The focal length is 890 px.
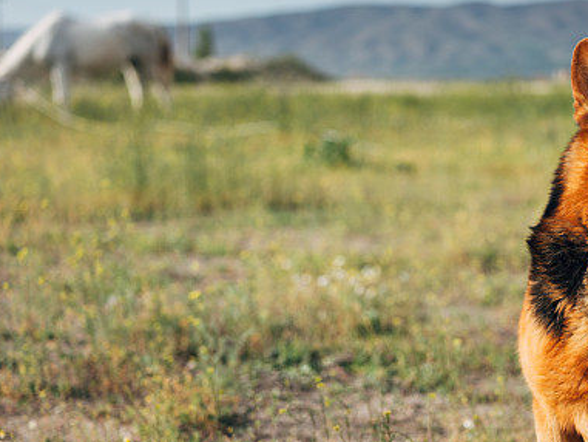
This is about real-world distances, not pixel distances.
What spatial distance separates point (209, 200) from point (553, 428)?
25.6 feet

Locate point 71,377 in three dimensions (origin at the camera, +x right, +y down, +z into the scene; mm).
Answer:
(-1339, 958, 5549)

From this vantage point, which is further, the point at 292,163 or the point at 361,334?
the point at 292,163

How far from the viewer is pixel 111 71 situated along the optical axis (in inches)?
778

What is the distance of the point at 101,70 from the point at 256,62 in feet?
88.5

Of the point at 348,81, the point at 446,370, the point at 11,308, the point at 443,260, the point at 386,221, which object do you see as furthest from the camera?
the point at 348,81

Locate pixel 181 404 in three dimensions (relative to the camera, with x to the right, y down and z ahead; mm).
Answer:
(-625, 1023, 5007)

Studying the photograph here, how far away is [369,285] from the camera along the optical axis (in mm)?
7123

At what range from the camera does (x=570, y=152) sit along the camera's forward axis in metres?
3.18

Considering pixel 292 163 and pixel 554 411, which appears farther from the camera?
pixel 292 163

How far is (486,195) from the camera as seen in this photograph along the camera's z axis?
10.9 metres

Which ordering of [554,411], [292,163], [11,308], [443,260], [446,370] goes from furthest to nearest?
[292,163] > [443,260] > [11,308] > [446,370] > [554,411]

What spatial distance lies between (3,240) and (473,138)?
9.95m

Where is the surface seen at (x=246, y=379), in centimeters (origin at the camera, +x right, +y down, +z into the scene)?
(-30, 99, 555)

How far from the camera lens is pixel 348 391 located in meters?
5.36

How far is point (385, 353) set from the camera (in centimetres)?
582

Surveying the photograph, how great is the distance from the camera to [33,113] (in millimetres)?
17657

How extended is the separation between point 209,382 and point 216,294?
5.77ft

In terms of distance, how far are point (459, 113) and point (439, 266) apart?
43.7ft

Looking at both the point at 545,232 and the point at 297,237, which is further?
the point at 297,237

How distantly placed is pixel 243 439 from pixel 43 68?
1505 centimetres

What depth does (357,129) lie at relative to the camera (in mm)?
17891

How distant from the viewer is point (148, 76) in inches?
811
